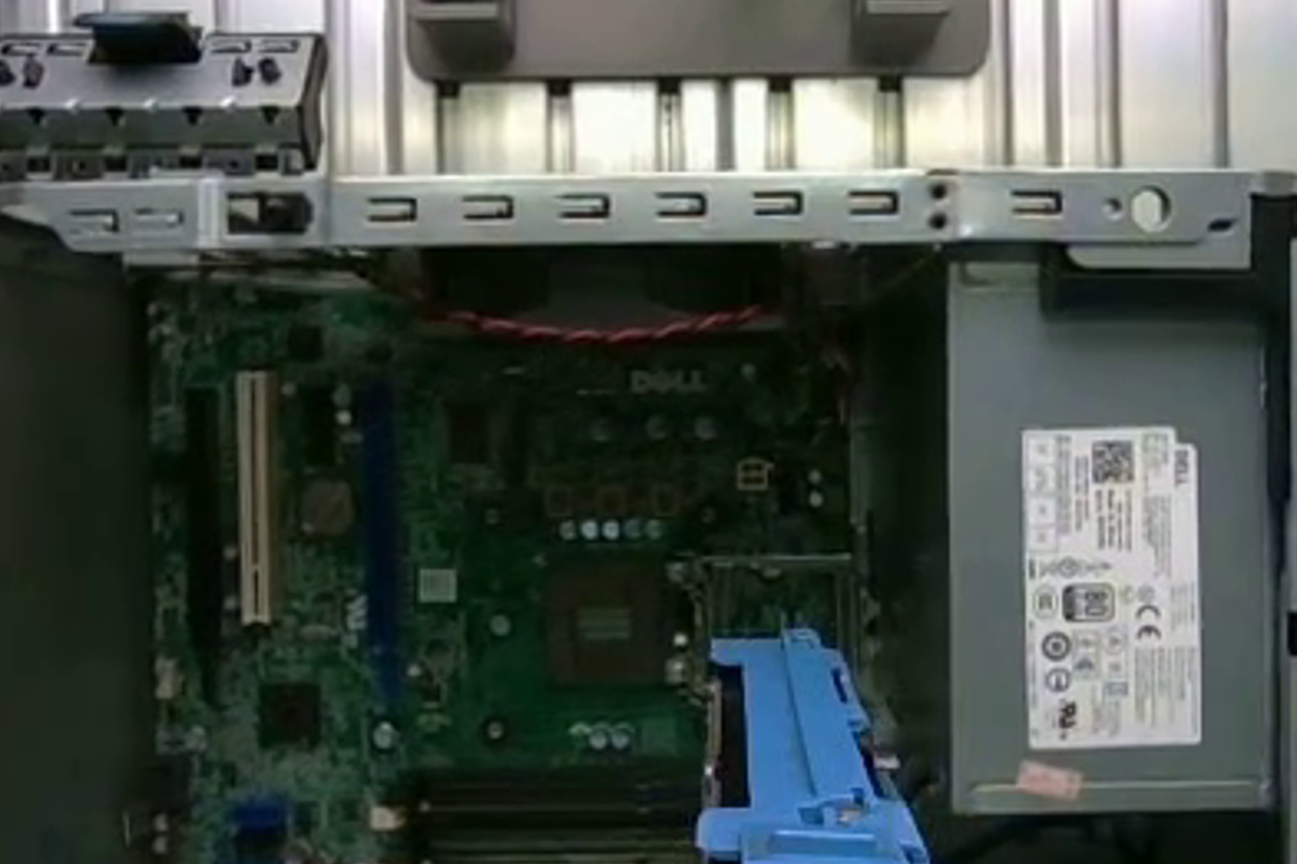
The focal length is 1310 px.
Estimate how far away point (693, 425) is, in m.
0.46
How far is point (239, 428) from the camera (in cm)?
44.3
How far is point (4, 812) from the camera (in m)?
0.33
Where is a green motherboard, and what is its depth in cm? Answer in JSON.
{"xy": [451, 551], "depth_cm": 45.5}
